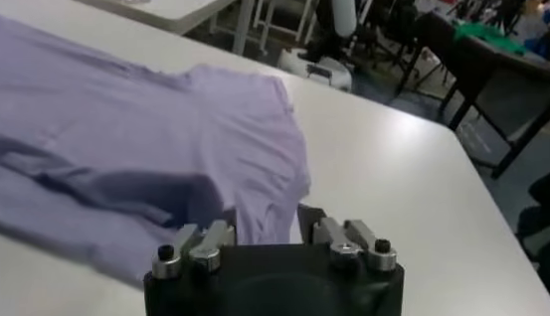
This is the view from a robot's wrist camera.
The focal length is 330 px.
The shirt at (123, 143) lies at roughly 14 inches from the camera.
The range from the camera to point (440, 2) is 179 inches.
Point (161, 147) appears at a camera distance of 14 inches.
